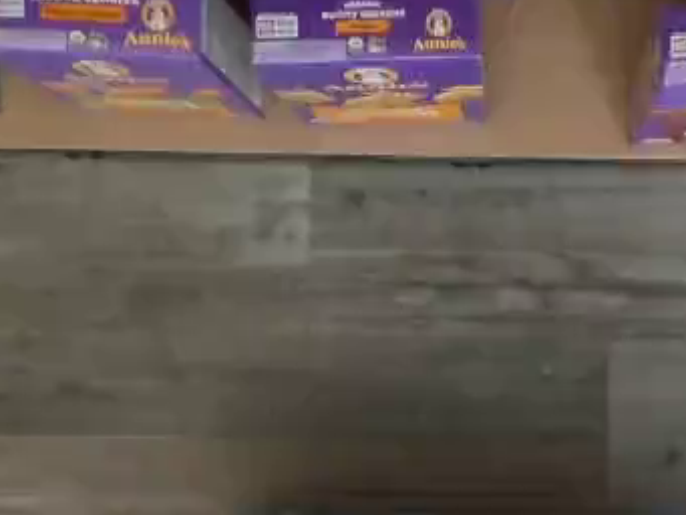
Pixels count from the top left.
[request] Compare the depth of the purple boxes near column 371, row 49 and the spot at pixel column 85, row 95; which is closer to the camera?
[reply] The purple boxes near column 371, row 49.
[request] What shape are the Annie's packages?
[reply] They are rectangular boxes.
[request] Kindly provide the distance between the spot at pixel column 441, row 190 and the purple boxes near column 371, row 49.
[reply] 27.6 centimeters.
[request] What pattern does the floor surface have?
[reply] It has a wood-grain plank pattern in greyish brown.
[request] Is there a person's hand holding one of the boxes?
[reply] No, no hand is visible in the photo.
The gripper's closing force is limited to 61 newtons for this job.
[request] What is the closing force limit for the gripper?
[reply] 61 newtons
